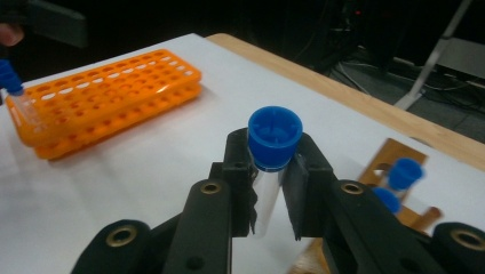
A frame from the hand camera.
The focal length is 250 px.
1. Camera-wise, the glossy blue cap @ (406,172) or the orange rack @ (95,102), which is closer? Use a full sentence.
Of the glossy blue cap @ (406,172) and the orange rack @ (95,102), nearest the camera position is the glossy blue cap.
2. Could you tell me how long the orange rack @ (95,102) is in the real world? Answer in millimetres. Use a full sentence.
The overall length of the orange rack @ (95,102) works out to 238 mm.
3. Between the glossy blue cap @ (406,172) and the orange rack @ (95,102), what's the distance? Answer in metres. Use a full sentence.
The 3D distance between the glossy blue cap @ (406,172) and the orange rack @ (95,102) comes to 0.350 m.
